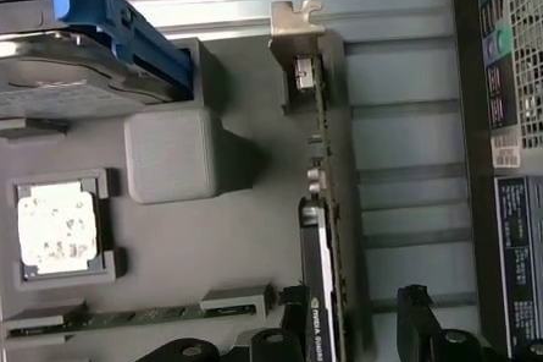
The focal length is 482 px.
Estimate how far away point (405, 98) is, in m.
0.296
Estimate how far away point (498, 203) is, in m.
0.279
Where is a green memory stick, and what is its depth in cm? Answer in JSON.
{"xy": [135, 318], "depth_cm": 27.1}
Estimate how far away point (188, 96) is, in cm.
24.7
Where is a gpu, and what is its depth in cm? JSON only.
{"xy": [325, 246], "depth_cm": 21.2}
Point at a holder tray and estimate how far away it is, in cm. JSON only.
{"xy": [184, 258], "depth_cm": 28.7}
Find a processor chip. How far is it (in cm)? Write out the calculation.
Position in the image: (59, 229)
Endpoints: (54, 183), (64, 274)
Apparent span = √((64 - 54)² + (274 - 183)²) = 92 px
Physical span ≈ 5.2 cm
Distance = focal length × physical span / apparent span = 482 × 5.2 / 92 = 27.2 cm
